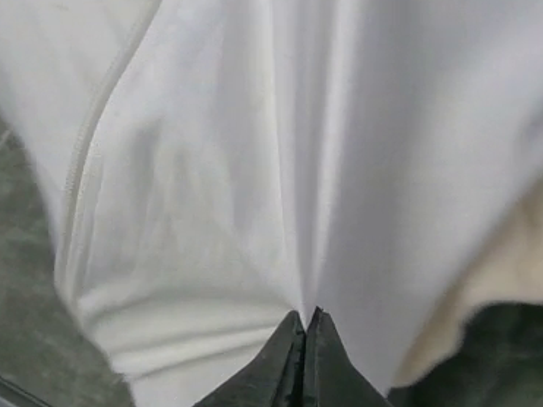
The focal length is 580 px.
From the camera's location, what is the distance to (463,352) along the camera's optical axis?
27.2 centimetres

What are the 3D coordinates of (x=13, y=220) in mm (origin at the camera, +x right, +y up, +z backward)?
(-171, -12, -401)

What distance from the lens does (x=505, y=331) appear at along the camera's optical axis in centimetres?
26.6

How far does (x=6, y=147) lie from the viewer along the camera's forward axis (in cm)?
41.3

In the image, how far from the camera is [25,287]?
0.389 metres

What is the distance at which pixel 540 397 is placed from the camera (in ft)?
0.866

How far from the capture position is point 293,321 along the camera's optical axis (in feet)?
0.441

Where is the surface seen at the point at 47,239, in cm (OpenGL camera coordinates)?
(-14.5, -2.4, -38.9)

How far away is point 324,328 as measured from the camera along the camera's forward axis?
0.417ft

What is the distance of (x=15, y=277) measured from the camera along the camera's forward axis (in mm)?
393

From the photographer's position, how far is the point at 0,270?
1.308 feet

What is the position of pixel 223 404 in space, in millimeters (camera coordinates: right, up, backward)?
(-7, -30, -86)
